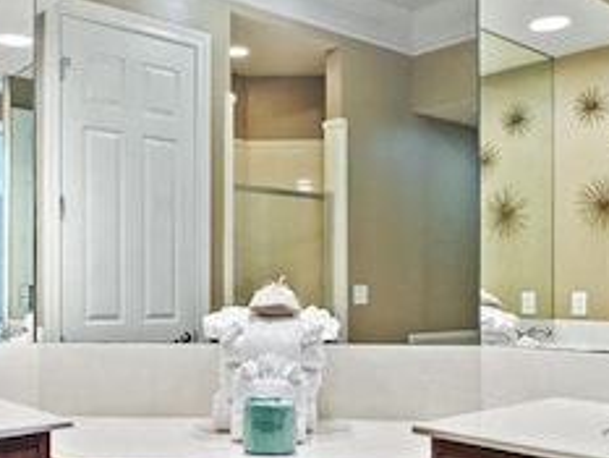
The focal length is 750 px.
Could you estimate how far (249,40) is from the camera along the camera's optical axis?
2.16 m

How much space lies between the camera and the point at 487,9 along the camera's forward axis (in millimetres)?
2109

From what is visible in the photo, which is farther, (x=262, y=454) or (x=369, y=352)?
(x=369, y=352)

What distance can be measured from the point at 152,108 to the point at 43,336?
723mm

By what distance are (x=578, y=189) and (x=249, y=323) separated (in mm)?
893

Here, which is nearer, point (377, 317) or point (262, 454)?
point (262, 454)

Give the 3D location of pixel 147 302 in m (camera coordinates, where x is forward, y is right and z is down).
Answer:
(2.09, -0.45, 0.21)

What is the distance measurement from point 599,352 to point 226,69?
1240mm

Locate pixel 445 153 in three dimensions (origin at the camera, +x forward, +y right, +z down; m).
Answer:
(2.10, 0.38, -0.20)

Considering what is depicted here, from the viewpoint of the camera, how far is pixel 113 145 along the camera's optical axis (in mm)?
2139

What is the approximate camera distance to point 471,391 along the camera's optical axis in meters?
2.01

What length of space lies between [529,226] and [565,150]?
0.21 meters

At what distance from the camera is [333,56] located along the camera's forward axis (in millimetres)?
2173

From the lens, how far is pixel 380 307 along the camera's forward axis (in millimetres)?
2079

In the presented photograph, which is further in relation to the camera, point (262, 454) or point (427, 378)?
point (427, 378)

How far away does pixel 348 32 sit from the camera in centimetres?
218

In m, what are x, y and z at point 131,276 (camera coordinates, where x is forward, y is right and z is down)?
(2.10, -0.50, 0.14)

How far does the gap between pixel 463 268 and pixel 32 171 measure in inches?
48.6

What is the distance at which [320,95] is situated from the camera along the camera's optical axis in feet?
7.07

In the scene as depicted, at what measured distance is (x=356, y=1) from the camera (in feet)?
7.18

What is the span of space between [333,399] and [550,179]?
0.82m
